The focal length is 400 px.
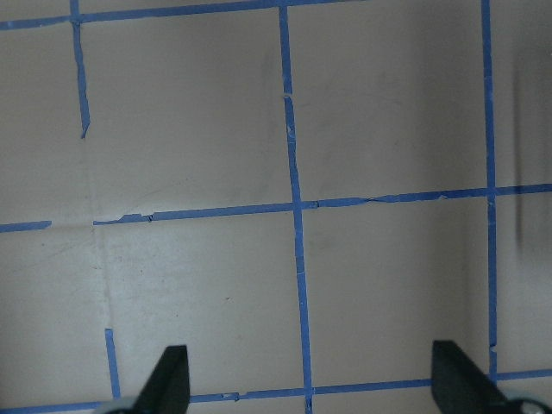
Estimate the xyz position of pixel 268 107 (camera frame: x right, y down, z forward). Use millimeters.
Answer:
(-11, -119, 477)

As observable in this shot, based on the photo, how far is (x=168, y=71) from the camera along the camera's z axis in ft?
1.552

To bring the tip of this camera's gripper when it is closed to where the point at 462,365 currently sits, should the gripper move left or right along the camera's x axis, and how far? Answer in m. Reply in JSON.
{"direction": "right", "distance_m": 0.046}

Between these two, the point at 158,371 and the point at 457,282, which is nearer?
the point at 158,371

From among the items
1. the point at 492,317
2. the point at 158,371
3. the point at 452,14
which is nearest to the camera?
the point at 158,371

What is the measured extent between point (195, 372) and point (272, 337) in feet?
0.357

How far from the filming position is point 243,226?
0.492 meters

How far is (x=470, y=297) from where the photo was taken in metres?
0.501

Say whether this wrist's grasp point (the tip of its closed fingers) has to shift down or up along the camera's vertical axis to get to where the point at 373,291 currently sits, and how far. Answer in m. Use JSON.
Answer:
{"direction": "down", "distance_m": 0.047}

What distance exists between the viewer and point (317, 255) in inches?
19.51

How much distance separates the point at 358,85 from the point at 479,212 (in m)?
0.213

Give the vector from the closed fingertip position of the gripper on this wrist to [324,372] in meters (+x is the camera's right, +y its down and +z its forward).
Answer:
(0.048, 0.153, 0.350)

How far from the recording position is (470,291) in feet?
1.641

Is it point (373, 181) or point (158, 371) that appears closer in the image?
point (158, 371)

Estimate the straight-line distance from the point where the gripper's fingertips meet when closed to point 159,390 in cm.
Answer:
6.5

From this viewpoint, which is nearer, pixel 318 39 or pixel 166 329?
pixel 318 39

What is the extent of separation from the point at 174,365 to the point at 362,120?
1.331ft

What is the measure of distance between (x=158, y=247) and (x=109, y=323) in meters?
0.116

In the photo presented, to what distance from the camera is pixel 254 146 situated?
18.97 inches

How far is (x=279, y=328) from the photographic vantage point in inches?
19.88

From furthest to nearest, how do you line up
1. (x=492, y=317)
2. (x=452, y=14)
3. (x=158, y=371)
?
(x=492, y=317), (x=452, y=14), (x=158, y=371)

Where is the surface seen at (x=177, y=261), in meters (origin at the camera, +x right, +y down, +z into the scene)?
(-0.124, 0.068, 0.496)

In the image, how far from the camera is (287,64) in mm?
472

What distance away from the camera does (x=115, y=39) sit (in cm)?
46.9

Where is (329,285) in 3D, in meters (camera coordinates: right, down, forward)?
(0.065, 0.098, 0.499)

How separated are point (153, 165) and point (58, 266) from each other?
6.85 inches

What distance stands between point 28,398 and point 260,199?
1.302 ft
